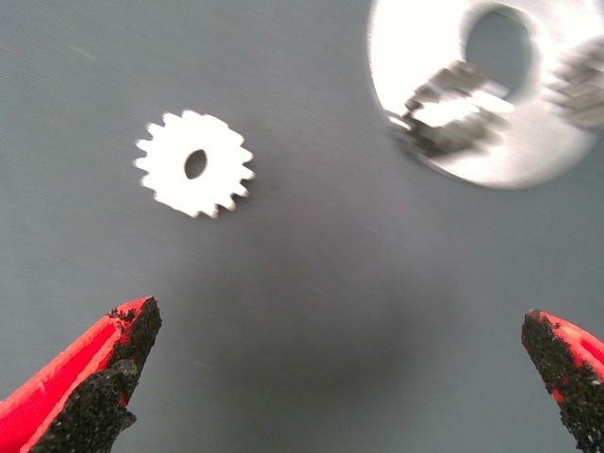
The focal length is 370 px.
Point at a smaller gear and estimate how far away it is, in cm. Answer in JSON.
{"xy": [190, 132], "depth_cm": 15.7}
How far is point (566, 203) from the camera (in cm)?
22.3
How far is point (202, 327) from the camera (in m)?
0.185
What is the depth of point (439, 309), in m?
0.211
